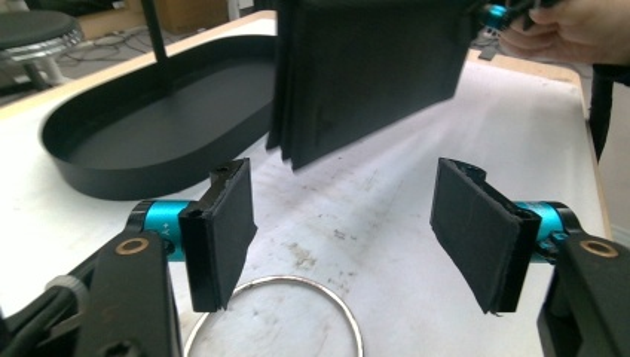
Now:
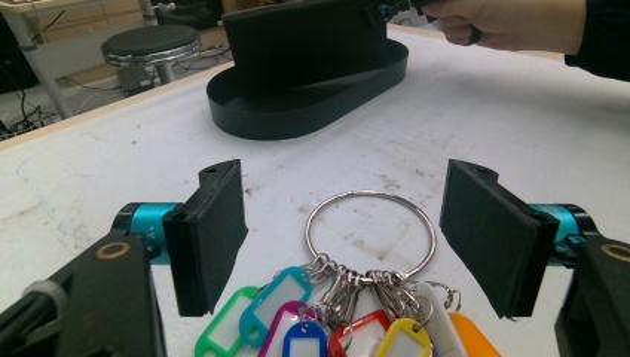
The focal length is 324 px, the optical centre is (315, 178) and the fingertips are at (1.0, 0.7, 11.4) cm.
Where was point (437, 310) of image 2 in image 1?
out of view
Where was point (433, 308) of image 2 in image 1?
out of view
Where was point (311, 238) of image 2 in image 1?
out of view
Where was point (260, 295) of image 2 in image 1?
out of view
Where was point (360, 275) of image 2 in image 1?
out of view
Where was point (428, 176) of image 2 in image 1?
[350, 239]
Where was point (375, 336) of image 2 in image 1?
out of view
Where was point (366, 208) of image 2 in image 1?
[270, 307]
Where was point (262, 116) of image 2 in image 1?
[129, 170]
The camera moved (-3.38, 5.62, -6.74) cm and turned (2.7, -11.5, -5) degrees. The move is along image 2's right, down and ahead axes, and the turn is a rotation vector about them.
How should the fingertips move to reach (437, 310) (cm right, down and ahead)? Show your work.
In image 1: out of view, so can't triangulate
Depth by eye ≈ 15.7 cm
Right of the camera = (x − centre x) × depth ÷ focal length = (437 − 315) × 15.7 ÷ 324 = 5.9 cm
Down from the camera = (y − centre y) × depth ÷ focal length = (310 − 178) × 15.7 ÷ 324 = 6.4 cm
From the fingertips = (right, down, depth) − fingertips = (5.9, 6.4, 15.7) − (1.0, 0.7, 11.4) = (4.9, 5.7, 4.3) cm
Between the fingers? no
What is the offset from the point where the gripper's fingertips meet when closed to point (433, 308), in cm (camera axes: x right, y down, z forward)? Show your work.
In image 1: out of view, so can't triangulate
Depth by eye ≈ 15.8 cm
Right of the camera = (x − centre x) × depth ÷ focal length = (433 − 315) × 15.8 ÷ 324 = 5.8 cm
Down from the camera = (y − centre y) × depth ÷ focal length = (308 − 178) × 15.8 ÷ 324 = 6.3 cm
From the fingertips = (right, down, depth) − fingertips = (5.8, 6.3, 15.8) − (1.0, 0.7, 11.4) = (4.8, 5.6, 4.4) cm
Between the fingers? no
